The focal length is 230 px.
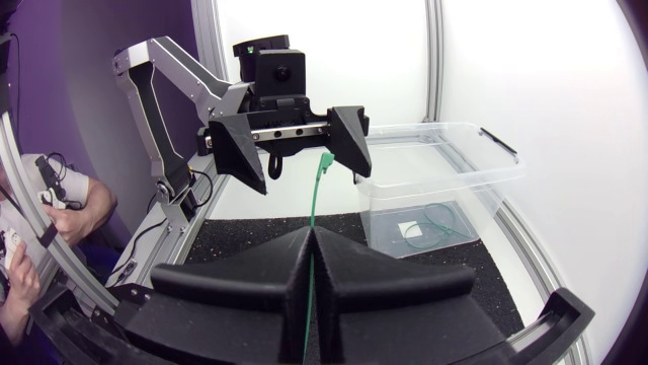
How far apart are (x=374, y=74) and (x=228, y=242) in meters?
0.646

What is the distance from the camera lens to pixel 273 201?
21.69 inches

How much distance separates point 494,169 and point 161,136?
0.556 m

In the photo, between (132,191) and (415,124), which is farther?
(132,191)

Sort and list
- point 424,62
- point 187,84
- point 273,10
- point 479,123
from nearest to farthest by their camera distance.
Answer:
point 187,84, point 479,123, point 273,10, point 424,62

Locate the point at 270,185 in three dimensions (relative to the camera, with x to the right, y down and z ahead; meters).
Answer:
(-0.118, 0.038, 0.616)

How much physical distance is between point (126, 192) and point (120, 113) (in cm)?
53.7

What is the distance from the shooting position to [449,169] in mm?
442

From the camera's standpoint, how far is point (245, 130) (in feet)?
0.523

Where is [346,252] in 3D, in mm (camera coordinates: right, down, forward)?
(10, 24, 65)

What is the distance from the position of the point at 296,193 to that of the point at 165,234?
1.099 ft

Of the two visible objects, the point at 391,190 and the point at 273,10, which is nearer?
the point at 391,190

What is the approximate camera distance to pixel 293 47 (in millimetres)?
647

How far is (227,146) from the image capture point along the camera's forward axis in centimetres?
16.5

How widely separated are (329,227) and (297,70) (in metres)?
0.322

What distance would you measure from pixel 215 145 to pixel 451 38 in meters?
0.742

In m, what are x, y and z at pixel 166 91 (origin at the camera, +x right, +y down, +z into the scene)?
(-1.124, -0.602, 1.414)

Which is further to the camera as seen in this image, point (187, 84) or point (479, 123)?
point (479, 123)

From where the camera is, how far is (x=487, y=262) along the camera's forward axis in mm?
303

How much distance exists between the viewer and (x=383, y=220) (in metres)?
0.300

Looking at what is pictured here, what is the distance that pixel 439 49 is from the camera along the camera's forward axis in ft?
1.948

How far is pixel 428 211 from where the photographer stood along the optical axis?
28.6 centimetres

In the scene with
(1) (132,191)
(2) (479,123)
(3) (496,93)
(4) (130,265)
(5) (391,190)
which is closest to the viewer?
(5) (391,190)
